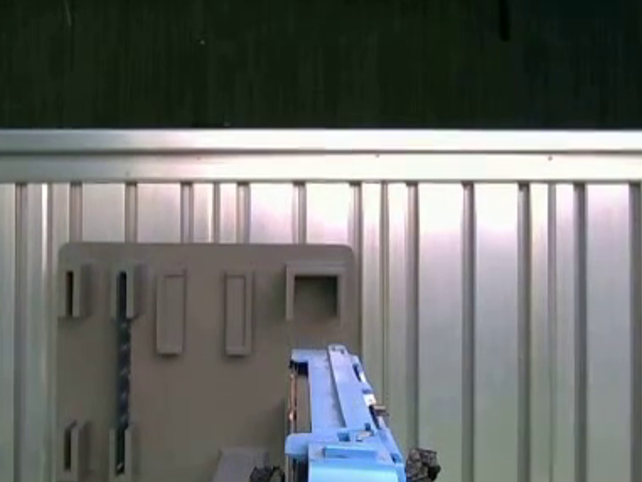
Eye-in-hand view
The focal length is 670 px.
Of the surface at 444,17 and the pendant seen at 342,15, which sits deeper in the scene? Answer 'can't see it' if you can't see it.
can't see it
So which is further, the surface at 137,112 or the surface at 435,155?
the surface at 137,112
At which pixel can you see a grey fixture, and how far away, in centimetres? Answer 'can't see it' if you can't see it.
189,361, 45.9 cm
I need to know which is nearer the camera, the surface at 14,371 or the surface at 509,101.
the surface at 14,371
